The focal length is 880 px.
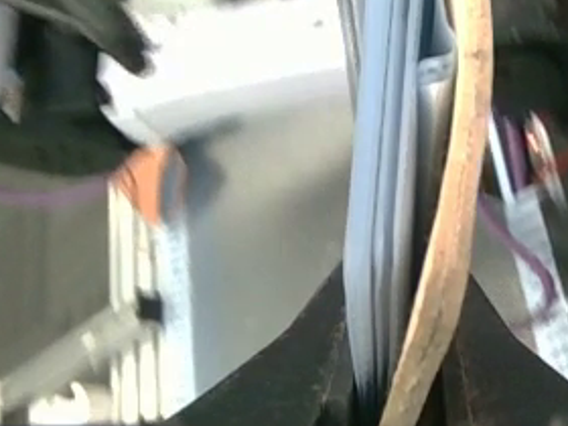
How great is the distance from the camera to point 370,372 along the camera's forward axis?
0.098 meters

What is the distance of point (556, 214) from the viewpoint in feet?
1.713

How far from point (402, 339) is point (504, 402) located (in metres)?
0.016

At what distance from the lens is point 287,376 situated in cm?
9.3

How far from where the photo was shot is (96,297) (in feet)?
8.497

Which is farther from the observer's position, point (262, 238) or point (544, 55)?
point (262, 238)

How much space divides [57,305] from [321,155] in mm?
2175

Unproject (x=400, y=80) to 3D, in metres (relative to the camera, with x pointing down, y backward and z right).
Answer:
(-0.015, -0.096, 0.013)

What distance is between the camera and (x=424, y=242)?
0.312 ft

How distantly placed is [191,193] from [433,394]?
75.4 cm

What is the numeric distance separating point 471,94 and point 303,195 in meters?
0.634

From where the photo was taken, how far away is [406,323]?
0.318ft

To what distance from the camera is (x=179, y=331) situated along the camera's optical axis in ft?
2.639

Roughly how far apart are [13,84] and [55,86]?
0.078 feet

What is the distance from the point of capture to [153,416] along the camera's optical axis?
80.6cm

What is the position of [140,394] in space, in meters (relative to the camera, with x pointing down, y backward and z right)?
(0.163, -0.831, -0.124)

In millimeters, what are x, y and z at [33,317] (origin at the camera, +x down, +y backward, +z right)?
(317, -2858, -751)

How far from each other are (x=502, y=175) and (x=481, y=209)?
2.7cm

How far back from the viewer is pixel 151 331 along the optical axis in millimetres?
828
